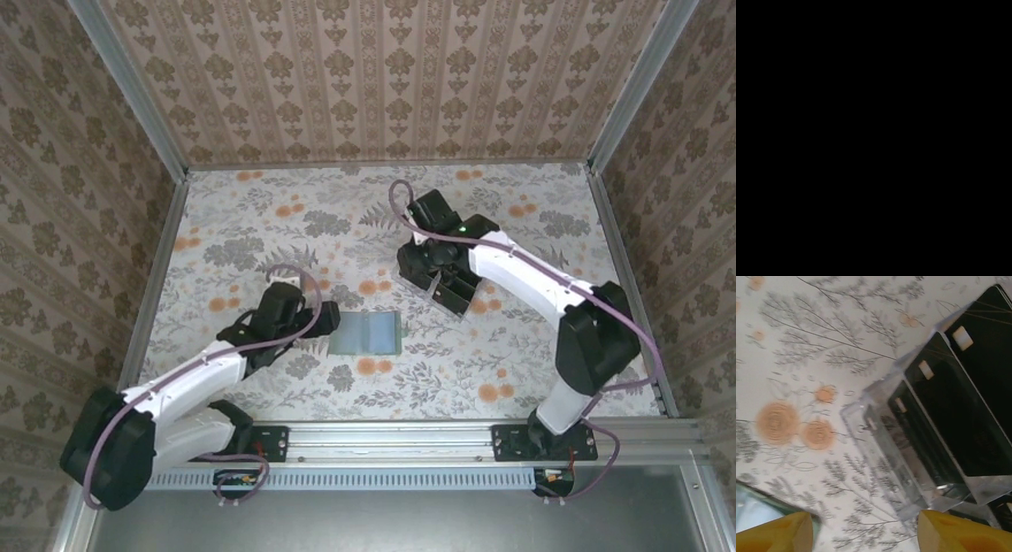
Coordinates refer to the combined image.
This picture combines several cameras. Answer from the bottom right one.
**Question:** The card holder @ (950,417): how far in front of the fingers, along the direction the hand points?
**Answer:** approx. 0.067 meters

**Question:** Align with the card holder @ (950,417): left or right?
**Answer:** right

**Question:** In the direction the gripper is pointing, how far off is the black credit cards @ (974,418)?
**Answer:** approx. 0.054 meters

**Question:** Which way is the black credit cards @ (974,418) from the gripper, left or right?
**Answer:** right

